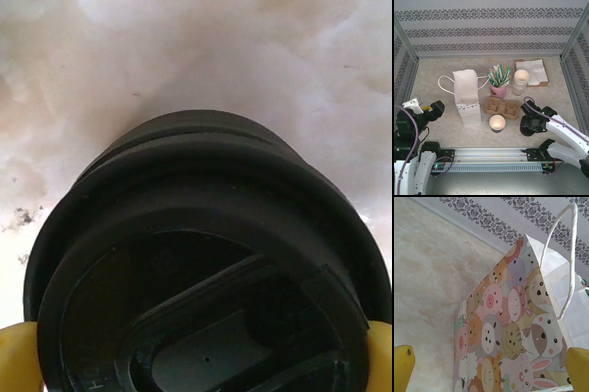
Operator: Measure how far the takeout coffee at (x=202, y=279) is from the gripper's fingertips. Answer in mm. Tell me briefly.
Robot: 20 millimeters, roughly.
